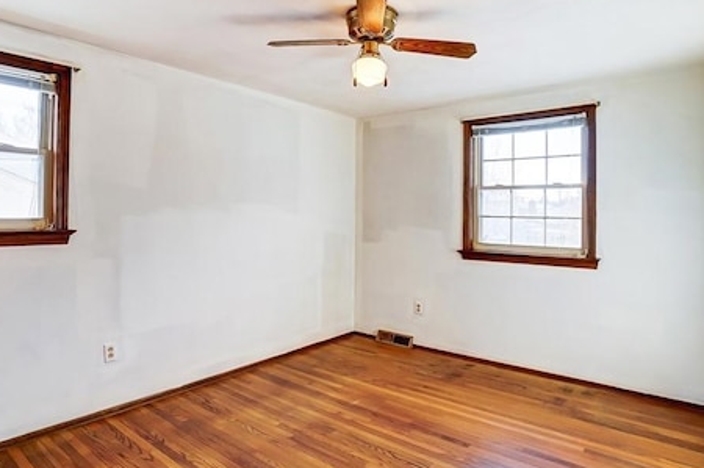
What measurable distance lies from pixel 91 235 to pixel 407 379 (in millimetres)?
2511

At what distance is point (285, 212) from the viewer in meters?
4.07

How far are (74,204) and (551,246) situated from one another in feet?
11.5

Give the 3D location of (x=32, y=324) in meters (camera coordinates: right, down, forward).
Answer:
(-1.82, 0.51, 2.48)

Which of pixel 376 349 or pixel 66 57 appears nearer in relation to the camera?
pixel 66 57

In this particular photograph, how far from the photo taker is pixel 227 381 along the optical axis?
349cm

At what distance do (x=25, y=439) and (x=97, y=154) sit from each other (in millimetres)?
1679

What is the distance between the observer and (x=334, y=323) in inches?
184

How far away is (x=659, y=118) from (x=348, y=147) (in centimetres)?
265

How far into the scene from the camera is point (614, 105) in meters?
3.42

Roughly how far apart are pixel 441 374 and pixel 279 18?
2.91m

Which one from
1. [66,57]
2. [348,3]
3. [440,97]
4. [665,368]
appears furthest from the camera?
[440,97]

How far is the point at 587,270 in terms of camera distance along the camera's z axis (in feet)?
11.7

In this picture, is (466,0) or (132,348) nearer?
(466,0)

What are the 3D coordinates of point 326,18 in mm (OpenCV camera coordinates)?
(-136, -1106, 2257)

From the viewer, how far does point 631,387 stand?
3.43 m

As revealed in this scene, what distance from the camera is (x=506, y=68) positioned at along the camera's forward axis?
3.11m

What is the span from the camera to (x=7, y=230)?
2372 mm

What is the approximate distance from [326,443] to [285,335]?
1.63m

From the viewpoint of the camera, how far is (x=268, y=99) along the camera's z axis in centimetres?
382

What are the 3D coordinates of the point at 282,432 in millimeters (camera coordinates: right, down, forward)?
(-420, 1176, 2701)

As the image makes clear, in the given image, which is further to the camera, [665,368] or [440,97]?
[440,97]

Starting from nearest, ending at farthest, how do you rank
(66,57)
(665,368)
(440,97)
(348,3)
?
(348,3) → (66,57) → (665,368) → (440,97)
